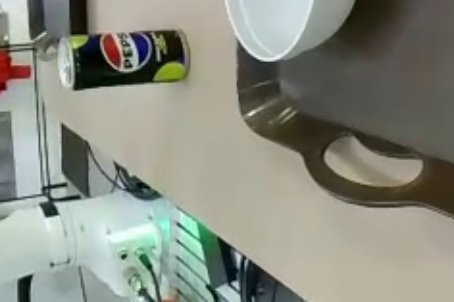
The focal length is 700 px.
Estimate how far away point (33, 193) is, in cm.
475.9
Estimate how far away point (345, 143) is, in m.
0.432
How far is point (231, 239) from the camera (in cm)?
62.5
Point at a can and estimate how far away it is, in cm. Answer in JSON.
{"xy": [95, 60], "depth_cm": 61.3}
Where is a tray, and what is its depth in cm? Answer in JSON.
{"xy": [447, 70], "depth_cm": 34.2}
